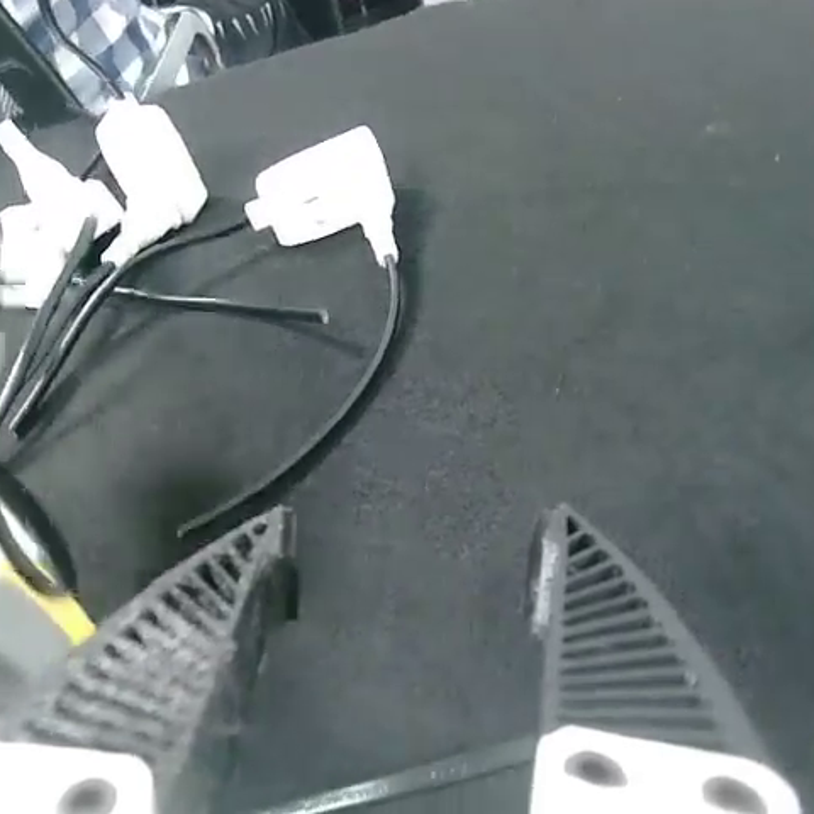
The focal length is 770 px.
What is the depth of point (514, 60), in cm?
32.4
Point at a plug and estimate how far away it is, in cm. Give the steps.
Position in the image: (326, 185)
Endpoints: (275, 236), (392, 187)
Size in the image = √((392 − 275)² + (236 − 187)²) = 127 px
Real size ≈ 4.9 cm
Distance = focal length × real size ÷ size in the image = 770 × 4.9 ÷ 127 = 29.7 cm
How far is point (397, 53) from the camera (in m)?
0.354
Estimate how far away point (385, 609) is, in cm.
20.2
